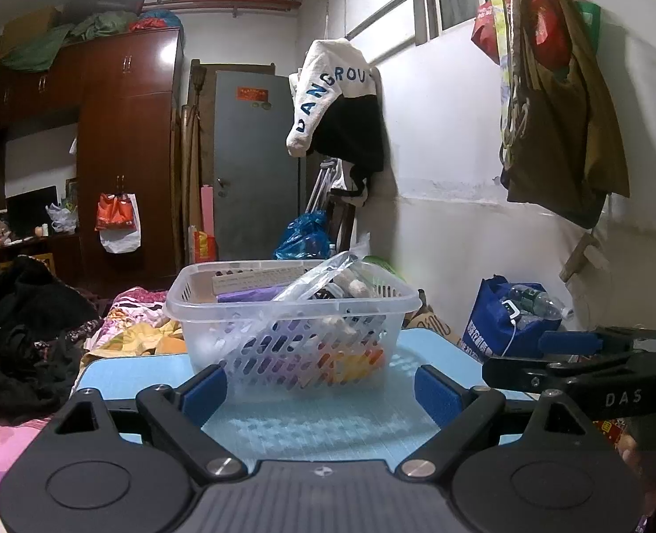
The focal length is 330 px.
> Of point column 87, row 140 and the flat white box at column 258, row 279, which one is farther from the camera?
Looks like point column 87, row 140.
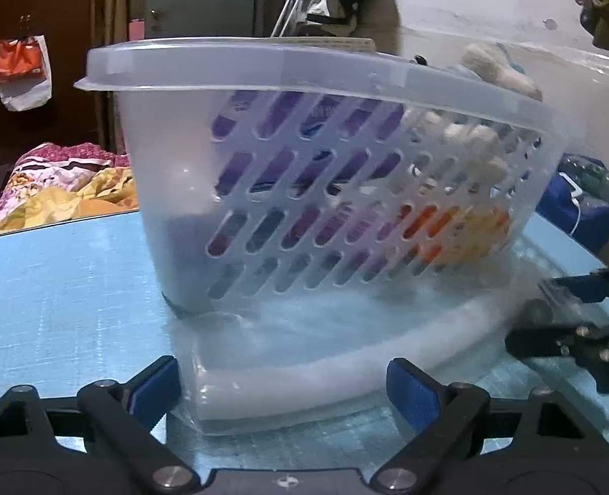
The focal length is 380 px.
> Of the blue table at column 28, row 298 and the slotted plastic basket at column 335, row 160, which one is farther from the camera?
Looks like the blue table.
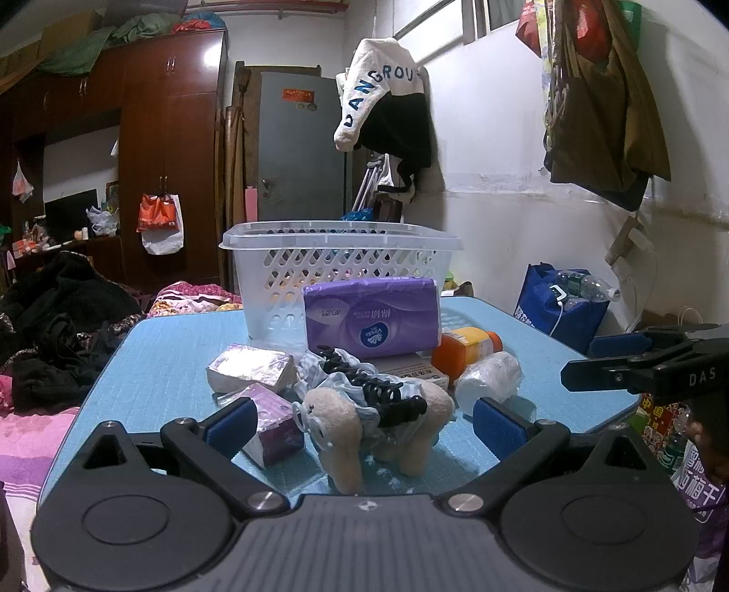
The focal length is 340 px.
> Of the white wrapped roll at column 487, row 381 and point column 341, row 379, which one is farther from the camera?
Looks like the white wrapped roll at column 487, row 381.
